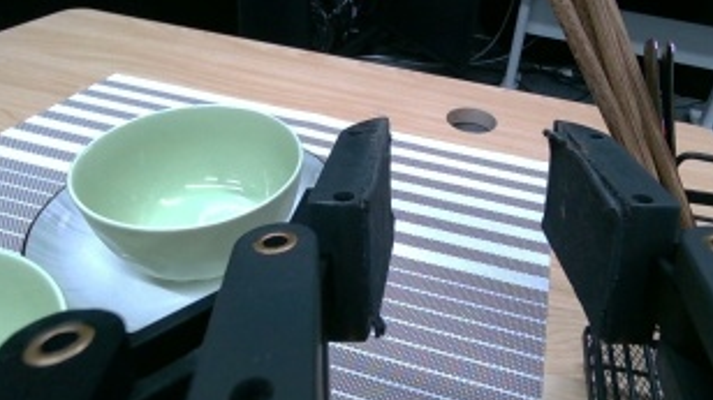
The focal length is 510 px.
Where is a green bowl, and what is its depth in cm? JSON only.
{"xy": [184, 179], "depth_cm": 33.2}
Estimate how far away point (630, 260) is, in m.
0.07
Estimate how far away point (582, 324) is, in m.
0.30
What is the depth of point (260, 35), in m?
1.59
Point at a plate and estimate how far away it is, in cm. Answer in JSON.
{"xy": [100, 283], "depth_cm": 28.5}
